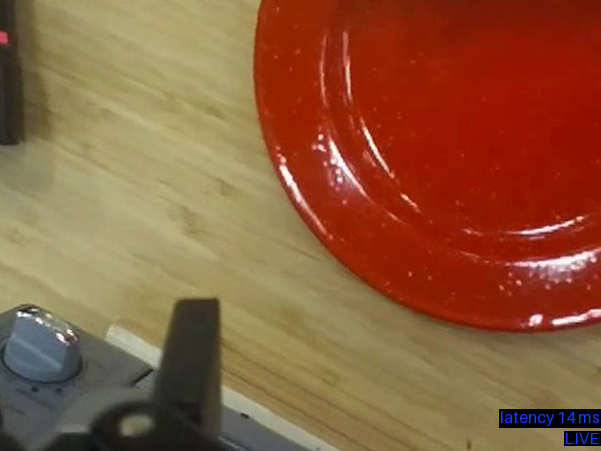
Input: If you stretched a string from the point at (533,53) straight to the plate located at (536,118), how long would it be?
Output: Approx. 31 millimeters.
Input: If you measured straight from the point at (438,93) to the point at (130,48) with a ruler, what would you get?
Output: Approx. 179 millimeters.
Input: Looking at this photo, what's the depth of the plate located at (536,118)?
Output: Approx. 456 millimeters.
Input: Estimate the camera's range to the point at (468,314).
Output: Approx. 461 millimeters.
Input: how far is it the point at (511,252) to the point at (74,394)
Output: Approx. 221 millimeters.
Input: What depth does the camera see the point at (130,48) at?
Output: Approx. 528 millimeters.
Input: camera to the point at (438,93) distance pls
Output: Approx. 469 millimeters.
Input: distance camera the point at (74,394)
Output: Approx. 431 millimeters.
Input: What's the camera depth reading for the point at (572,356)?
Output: Approx. 474 millimeters.
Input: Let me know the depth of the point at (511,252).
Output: Approx. 463 millimeters.
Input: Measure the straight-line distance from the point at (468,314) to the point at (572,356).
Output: Approx. 61 millimeters.
